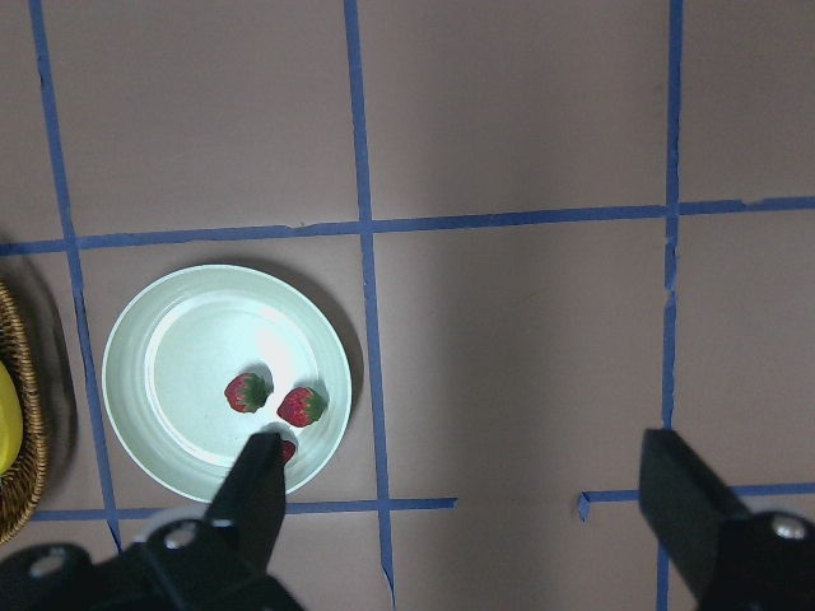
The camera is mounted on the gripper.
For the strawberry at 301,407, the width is 3 cm.
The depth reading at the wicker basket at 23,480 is 49 cm.
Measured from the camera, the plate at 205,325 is 48 cm away.
